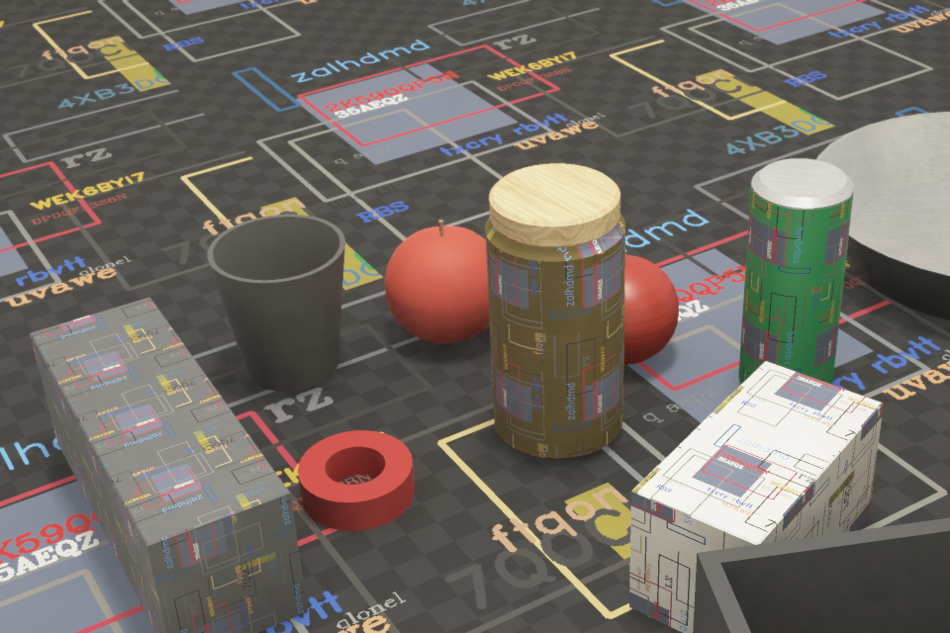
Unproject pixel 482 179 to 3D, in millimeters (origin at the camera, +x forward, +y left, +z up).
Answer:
(1064, -5, 102)

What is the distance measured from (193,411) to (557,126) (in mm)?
517

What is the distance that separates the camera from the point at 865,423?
26.68 inches

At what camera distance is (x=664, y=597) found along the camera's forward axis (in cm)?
66.3

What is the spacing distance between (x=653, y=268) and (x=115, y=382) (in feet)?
1.02

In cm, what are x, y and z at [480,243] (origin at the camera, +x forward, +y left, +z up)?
(85.8, -0.3, 4.3)

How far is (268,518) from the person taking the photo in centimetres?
65.0

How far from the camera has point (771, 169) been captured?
30.16 inches

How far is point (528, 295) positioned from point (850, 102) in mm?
534

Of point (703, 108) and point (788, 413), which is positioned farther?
point (703, 108)

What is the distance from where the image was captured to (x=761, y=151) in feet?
3.55

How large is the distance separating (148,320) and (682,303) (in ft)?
1.10

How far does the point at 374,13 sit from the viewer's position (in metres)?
1.36

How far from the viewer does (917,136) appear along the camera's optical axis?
101.8 centimetres

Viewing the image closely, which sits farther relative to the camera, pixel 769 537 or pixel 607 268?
pixel 607 268

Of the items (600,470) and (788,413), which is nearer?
(788,413)

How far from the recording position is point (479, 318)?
853 millimetres
